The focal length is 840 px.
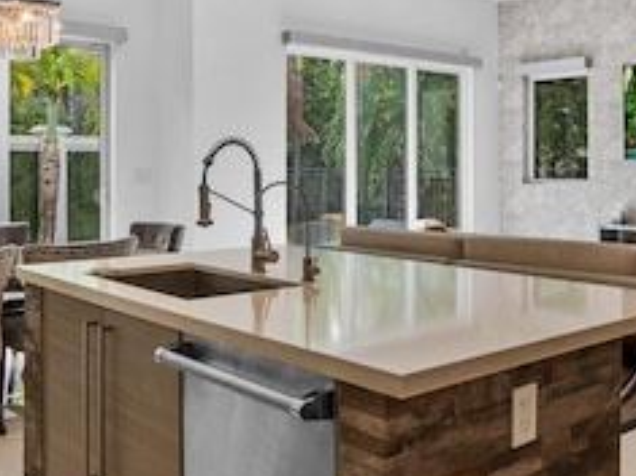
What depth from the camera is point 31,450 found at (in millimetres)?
2893

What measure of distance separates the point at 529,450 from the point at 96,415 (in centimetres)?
127

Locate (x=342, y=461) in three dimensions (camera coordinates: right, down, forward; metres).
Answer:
(0.05, 0.40, 1.55)

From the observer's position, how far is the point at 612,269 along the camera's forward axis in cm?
368

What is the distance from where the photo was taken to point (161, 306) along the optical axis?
2.02 m

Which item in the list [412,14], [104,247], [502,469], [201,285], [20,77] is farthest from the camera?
[412,14]

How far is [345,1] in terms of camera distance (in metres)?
7.53

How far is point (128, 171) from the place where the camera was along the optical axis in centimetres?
681

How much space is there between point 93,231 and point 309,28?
8.07ft

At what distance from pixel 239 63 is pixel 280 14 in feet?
2.03

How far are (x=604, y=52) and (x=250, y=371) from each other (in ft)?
23.8

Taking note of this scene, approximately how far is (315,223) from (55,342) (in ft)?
2.86

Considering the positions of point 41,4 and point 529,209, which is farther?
point 529,209

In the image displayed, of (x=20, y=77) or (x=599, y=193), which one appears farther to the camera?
(x=599, y=193)

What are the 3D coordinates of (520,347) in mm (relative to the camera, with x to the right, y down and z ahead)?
(378, 200, 1529)

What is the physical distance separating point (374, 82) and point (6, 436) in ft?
16.9

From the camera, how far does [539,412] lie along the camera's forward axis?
1705 millimetres

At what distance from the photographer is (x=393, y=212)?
8.44 m

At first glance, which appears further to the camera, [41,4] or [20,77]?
[20,77]

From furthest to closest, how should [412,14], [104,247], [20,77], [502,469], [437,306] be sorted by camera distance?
1. [412,14]
2. [20,77]
3. [104,247]
4. [437,306]
5. [502,469]

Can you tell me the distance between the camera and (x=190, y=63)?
6.51 metres

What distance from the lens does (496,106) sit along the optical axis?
911cm

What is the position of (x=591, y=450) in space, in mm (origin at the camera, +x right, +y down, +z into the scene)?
(607, 466, 1827)
